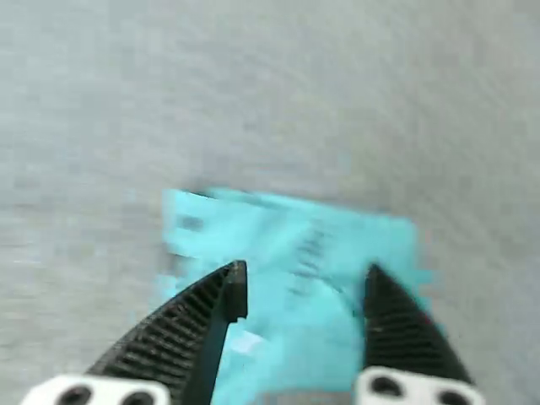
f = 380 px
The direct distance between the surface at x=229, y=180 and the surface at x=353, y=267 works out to 106mm.
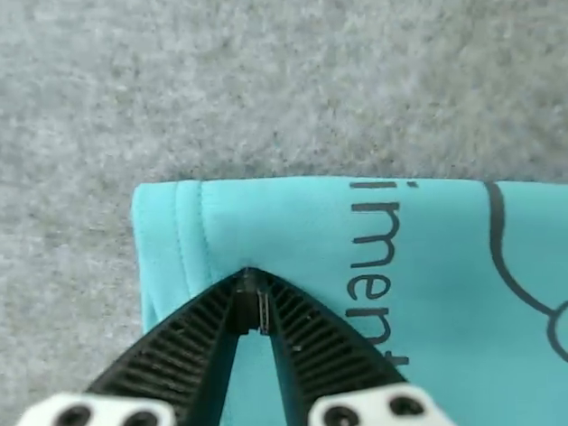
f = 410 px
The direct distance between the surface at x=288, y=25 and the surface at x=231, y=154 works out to 37mm.
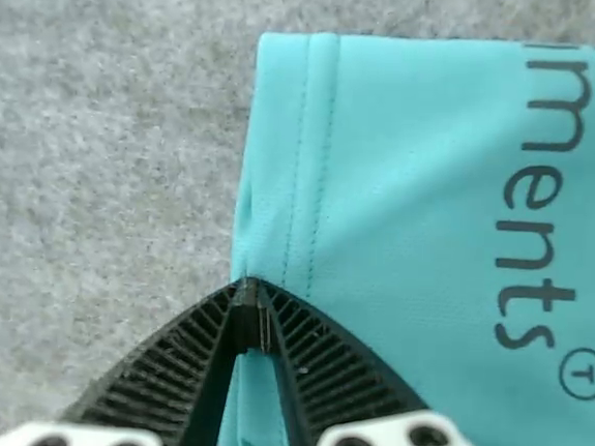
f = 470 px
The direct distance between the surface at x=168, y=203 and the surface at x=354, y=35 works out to 63mm.
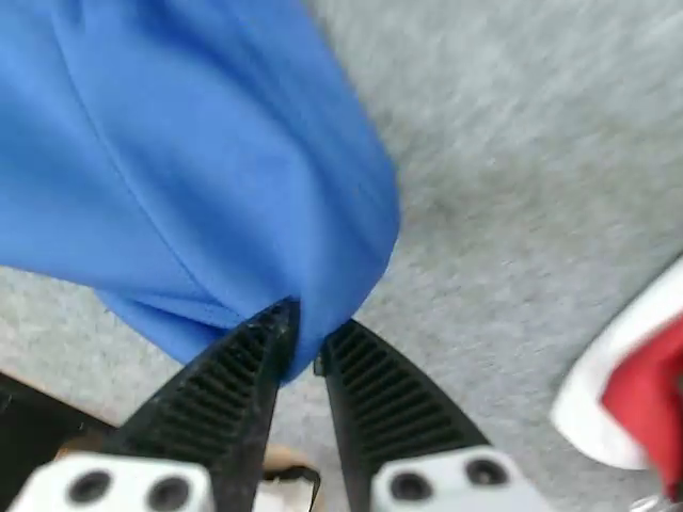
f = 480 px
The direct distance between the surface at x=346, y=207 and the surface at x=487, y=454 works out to 88mm.
